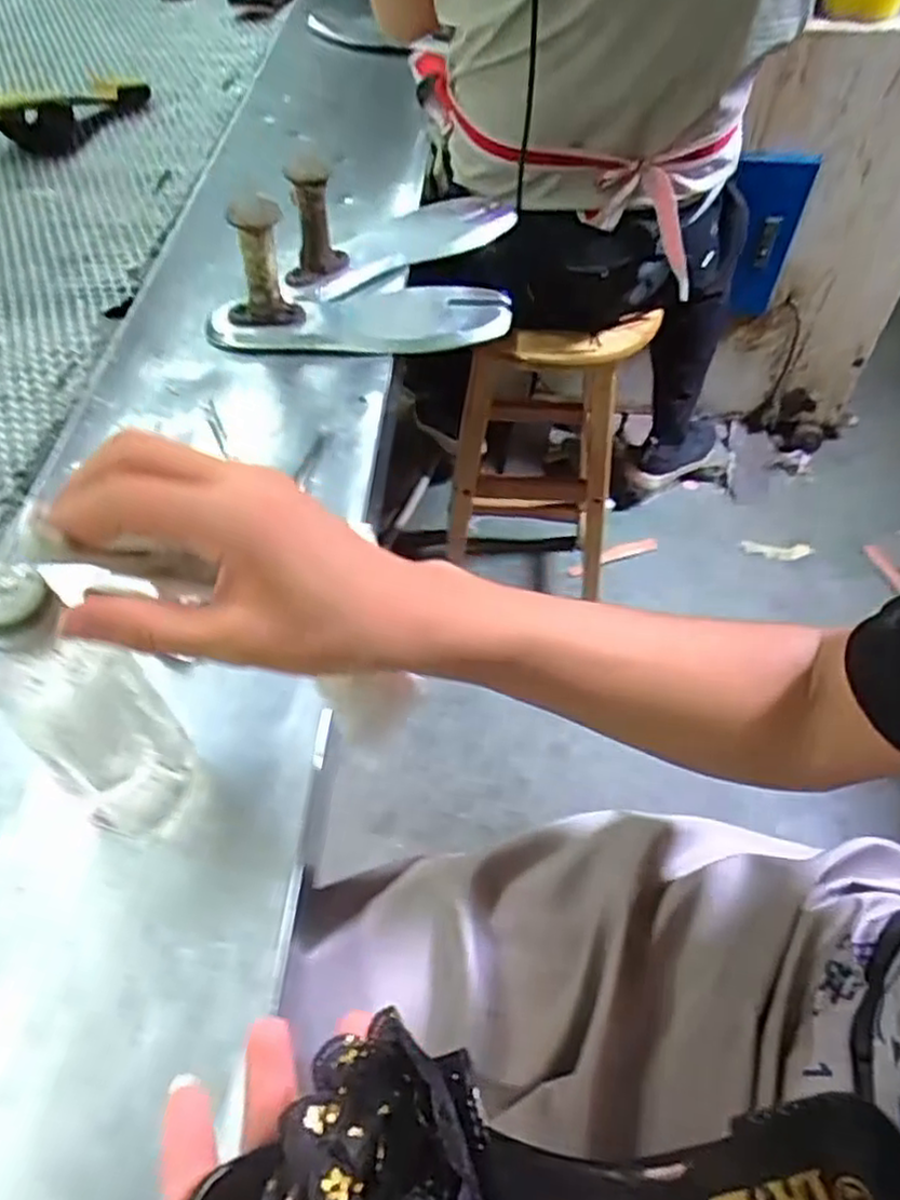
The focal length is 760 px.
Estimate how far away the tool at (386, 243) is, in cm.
72.3
